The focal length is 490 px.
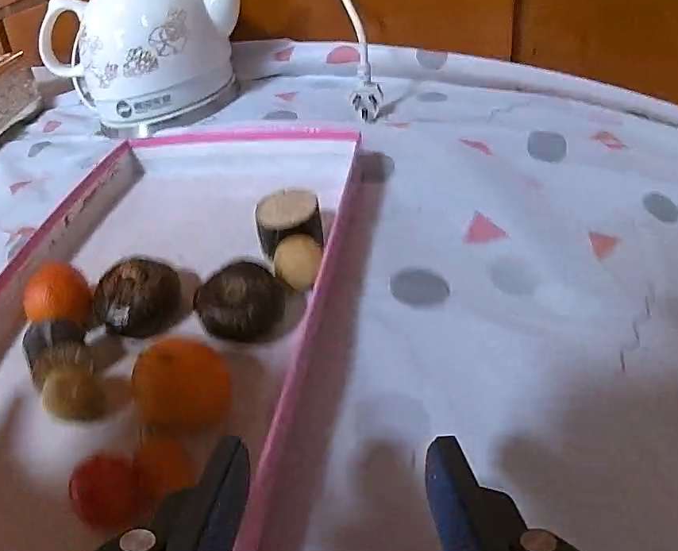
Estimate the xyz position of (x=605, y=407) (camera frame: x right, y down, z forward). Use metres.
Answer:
(0.120, 0.057, 0.190)

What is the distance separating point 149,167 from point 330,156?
0.147 m

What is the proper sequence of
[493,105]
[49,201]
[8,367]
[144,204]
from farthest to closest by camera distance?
[493,105] → [49,201] → [144,204] → [8,367]

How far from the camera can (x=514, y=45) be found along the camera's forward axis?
1.436 ft

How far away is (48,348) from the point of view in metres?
0.192

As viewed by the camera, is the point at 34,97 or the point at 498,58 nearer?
the point at 498,58

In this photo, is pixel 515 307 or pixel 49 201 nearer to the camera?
pixel 515 307

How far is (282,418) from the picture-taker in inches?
6.51

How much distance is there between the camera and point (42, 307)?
0.212 m

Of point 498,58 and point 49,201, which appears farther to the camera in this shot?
point 498,58

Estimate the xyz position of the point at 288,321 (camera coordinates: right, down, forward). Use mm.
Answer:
(-24, 22, 233)

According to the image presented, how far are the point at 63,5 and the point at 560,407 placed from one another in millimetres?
536

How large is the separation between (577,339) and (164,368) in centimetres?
19.0

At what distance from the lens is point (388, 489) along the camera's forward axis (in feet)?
0.554

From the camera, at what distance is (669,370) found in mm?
203

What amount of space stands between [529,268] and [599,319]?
1.94 inches

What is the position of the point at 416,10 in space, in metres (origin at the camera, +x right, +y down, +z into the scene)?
(0.078, -0.271, 0.443)

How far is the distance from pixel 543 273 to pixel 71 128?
500 millimetres

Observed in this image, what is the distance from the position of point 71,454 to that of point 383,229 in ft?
0.673

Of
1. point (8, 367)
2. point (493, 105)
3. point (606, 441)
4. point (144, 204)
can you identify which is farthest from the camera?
point (493, 105)

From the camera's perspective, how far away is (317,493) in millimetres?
168

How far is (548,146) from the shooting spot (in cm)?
34.1

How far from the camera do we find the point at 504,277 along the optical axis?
254 millimetres
